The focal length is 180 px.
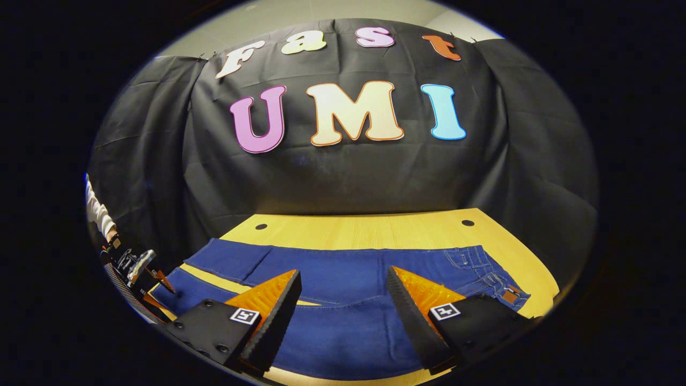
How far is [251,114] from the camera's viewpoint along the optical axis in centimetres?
56.0

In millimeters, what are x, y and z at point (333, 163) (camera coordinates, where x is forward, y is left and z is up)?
(607, 36, 135)

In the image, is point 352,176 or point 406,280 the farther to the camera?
point 352,176

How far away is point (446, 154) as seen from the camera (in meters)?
0.559

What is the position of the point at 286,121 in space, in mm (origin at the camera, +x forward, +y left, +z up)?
(566, 211, 318)

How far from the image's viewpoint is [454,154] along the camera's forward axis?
0.555m

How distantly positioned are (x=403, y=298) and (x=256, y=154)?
0.701 metres

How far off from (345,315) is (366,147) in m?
0.555

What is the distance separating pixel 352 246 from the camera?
1.577 feet

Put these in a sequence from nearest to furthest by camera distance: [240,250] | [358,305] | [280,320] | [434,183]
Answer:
[280,320]
[358,305]
[240,250]
[434,183]

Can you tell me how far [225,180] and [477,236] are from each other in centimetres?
102.8

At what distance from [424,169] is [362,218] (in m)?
0.317

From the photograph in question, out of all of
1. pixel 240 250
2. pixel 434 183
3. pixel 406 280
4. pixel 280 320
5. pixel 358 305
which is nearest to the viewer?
pixel 280 320

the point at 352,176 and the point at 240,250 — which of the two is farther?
the point at 352,176

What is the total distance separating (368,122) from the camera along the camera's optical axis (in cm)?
54.3

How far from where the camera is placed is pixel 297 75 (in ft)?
1.652

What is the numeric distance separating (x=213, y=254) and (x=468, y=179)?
98.8cm

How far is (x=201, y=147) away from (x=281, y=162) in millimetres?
435

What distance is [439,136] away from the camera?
540mm

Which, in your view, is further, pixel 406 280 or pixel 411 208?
pixel 411 208

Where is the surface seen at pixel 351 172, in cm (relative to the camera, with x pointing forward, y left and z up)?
(61.4, -2.8, 10.1)

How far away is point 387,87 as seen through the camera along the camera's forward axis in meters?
0.496

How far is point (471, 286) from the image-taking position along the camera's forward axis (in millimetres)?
246
